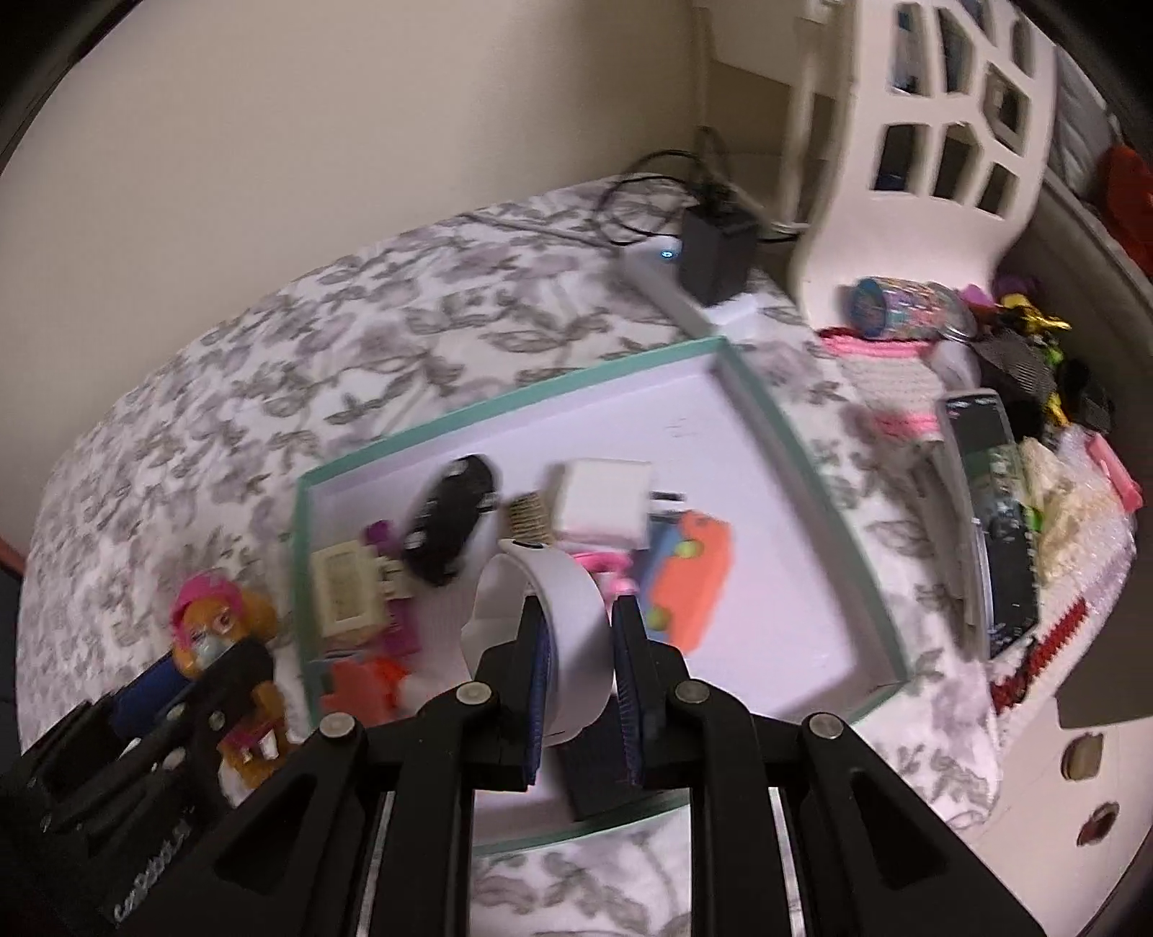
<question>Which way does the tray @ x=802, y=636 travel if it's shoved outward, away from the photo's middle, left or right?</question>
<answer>right</answer>
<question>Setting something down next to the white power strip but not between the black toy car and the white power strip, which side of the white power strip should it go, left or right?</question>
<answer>right</answer>
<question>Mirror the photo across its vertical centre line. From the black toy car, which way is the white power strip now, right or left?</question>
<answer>left</answer>
